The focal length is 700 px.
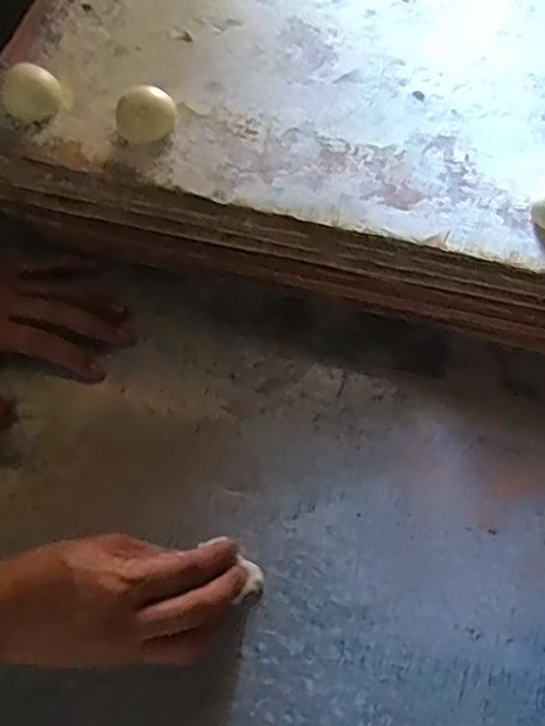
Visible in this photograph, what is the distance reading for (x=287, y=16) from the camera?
0.598 meters

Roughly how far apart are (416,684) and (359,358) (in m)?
0.238

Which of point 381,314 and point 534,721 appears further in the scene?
point 381,314

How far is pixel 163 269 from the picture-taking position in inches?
24.38

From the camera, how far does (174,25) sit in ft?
2.003

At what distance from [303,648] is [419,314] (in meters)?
0.259

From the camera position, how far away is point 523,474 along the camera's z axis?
50.1cm

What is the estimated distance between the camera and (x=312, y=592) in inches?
18.97

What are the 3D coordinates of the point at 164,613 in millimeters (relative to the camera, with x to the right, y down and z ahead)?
(-62, 149, 434)

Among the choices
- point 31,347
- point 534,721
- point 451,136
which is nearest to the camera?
point 534,721

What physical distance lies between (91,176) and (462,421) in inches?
13.28

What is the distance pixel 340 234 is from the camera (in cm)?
50.5

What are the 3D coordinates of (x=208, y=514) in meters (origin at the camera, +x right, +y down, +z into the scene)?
(-0.043, 0.109, 0.518)

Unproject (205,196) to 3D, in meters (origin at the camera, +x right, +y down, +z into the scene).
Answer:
(-0.046, -0.122, 0.528)

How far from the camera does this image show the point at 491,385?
1.740 feet

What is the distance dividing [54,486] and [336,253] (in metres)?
0.271

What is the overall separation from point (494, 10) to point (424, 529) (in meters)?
0.433

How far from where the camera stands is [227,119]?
554 mm

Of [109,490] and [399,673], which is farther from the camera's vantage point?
[109,490]

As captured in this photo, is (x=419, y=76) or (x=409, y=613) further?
(x=419, y=76)

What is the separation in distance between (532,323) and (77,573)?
350mm

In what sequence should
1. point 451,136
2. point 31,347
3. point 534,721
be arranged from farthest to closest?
point 31,347 > point 451,136 > point 534,721

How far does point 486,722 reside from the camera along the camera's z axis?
43.1 cm
